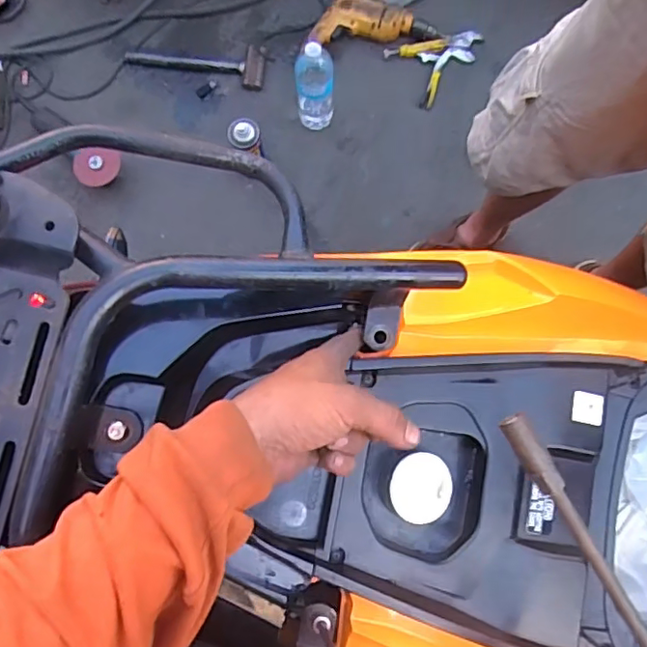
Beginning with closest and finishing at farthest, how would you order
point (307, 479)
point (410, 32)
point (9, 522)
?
point (9, 522) < point (307, 479) < point (410, 32)

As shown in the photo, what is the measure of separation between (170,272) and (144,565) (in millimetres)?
162

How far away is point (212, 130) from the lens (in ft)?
4.229

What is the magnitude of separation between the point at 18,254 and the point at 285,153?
1.021 meters

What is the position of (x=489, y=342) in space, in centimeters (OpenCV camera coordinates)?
(13.4, 1.5, 46.1)

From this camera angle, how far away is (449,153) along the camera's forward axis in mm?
1278

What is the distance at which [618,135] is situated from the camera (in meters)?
0.629

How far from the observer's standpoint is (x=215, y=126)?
1287 millimetres

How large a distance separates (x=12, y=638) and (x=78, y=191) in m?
1.136

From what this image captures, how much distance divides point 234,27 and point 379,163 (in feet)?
1.464

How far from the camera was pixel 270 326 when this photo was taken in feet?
1.380

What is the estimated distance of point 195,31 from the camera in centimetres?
128.0

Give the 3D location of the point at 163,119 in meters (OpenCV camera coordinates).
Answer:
(-0.363, -0.463, 1.290)

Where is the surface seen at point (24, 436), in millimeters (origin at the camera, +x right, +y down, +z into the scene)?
(-169, 64, 321)

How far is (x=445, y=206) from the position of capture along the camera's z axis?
127.6 centimetres

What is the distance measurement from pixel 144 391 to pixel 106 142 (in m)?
0.163

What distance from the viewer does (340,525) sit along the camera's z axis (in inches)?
16.53

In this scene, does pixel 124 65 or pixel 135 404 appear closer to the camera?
pixel 135 404

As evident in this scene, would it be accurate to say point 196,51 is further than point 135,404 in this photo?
Yes

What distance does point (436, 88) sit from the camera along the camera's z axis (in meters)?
1.267

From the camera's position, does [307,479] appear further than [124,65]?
No

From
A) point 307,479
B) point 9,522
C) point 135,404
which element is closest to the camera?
point 9,522

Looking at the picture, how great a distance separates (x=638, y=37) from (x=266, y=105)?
0.905 m
